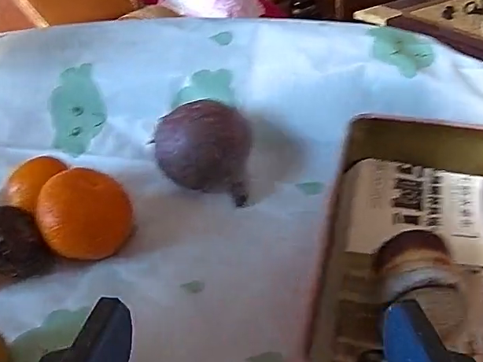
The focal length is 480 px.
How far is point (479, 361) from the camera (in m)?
0.163
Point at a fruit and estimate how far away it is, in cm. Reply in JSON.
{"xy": [85, 205], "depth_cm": 20.8}
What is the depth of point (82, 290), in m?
0.205
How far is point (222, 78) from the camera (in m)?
0.281
